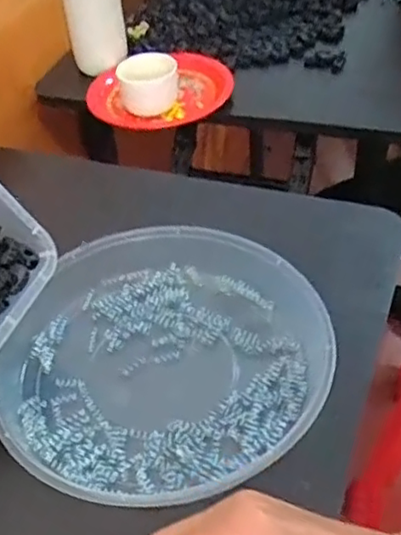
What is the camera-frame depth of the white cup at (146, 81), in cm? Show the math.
Edge pixels: (146, 52), (146, 118)
Physical size parallel to the image plane ≈ 7.4 cm
Apparent size = 118 - 52 = 66 px
Focal length ≈ 640 px
Depth = focal length * physical size / apparent size = 640 * 7.4 / 66 = 71.8 cm
